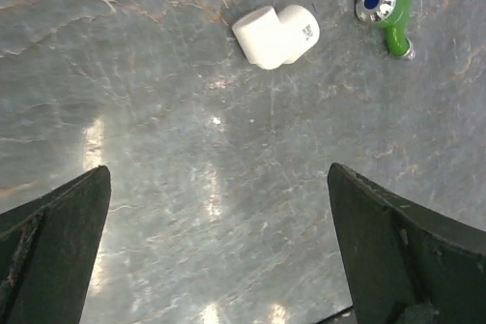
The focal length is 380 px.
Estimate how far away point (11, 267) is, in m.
0.08
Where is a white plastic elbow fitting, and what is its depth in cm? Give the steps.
Location: (273, 39)
Opposite edges: (243, 51), (313, 16)
Span in the image = √((313 − 243)² + (51 − 16)²) = 78 px
Actual span ≈ 6.1 cm
Distance = focal length × actual span ÷ span in the image = 380 × 6.1 ÷ 78 = 29.7 cm
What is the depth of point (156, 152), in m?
0.27
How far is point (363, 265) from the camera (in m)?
0.11
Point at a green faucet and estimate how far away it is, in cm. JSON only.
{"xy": [384, 5], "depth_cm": 34.8}
